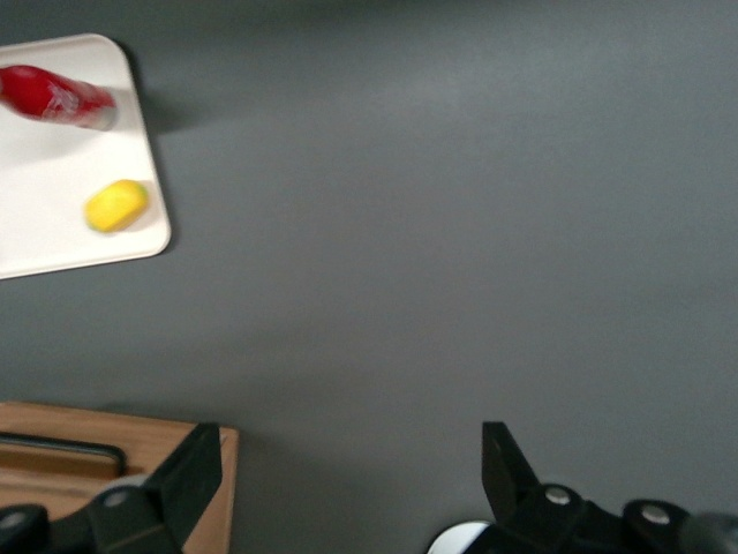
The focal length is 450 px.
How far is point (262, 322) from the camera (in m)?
0.598
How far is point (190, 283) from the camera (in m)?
0.581
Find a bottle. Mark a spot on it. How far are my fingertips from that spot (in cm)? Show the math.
Where the fingertips would meet: pixel (346, 430), depth ≈ 15.5 cm
Bottle: pixel (39, 95), depth ≈ 39.8 cm
Ahead = object depth - fingertip depth = 39.8 - 15.5 = 24.3 cm
Right of the fingertips ≈ -29.2 cm
Down from the fingertips ≈ -21.8 cm
Straight-line distance = √(ahead² + right² + down²) = √(24.3² + (-29.2)² + (-21.8)²) = 43.8 cm
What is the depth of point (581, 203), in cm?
58.0
